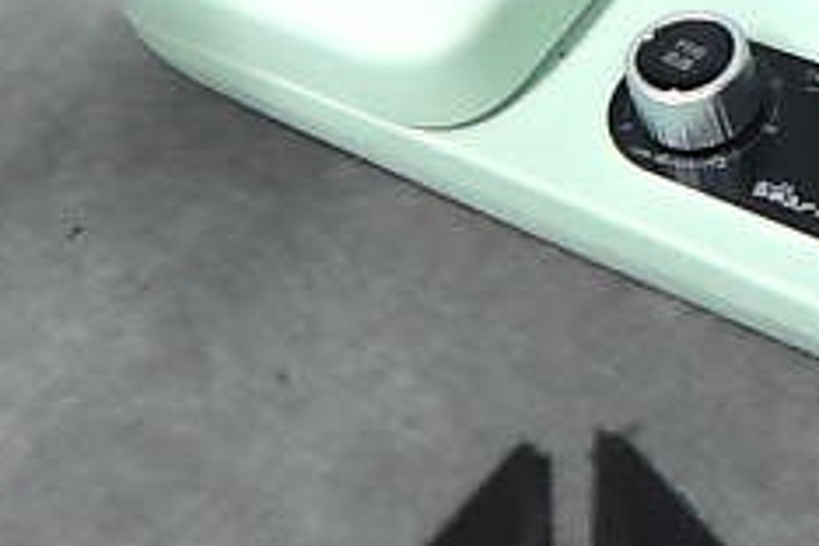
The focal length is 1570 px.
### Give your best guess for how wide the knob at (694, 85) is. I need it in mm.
My estimate is 34 mm.

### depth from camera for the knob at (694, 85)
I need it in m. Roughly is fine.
That's 0.40 m.

